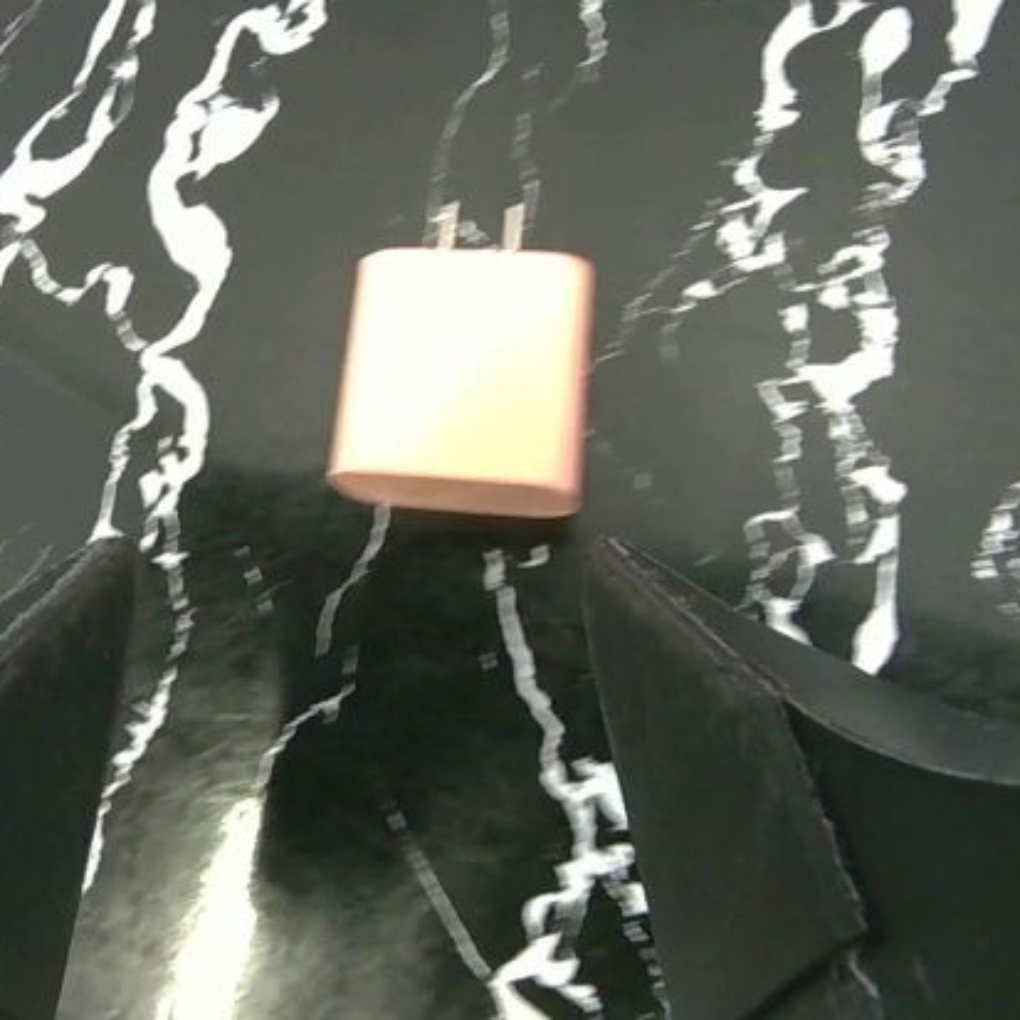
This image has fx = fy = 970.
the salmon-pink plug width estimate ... 4.2 cm.
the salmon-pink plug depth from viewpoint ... 16.5 cm.
